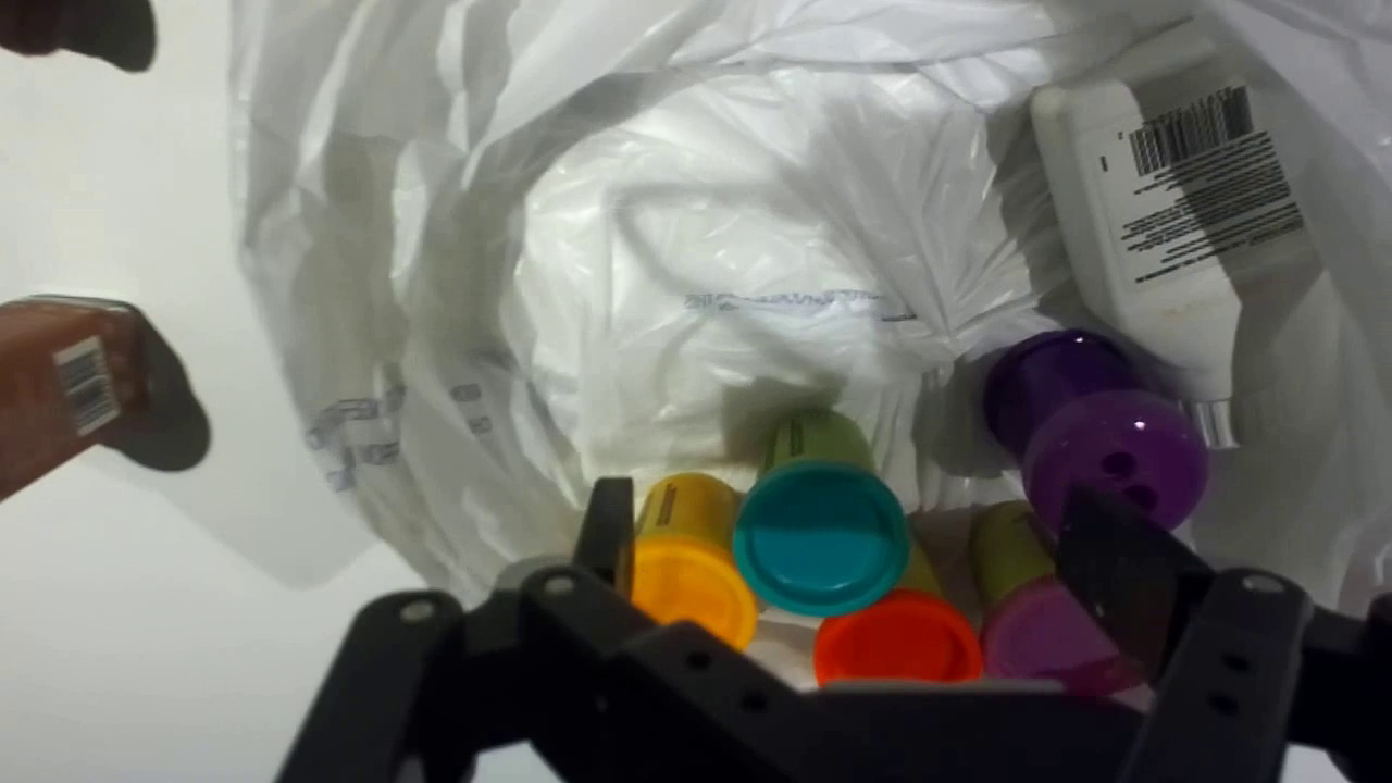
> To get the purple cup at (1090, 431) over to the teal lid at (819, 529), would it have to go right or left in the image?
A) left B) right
A) left
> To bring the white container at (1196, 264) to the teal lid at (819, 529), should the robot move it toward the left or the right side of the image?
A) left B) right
A) left
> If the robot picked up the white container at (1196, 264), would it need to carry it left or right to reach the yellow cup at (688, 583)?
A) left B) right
A) left
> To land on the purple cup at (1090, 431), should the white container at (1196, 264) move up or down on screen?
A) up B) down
B) down
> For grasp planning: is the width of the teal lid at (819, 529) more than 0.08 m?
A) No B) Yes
A) No
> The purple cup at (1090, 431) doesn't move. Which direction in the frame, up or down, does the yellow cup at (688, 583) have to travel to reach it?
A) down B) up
B) up
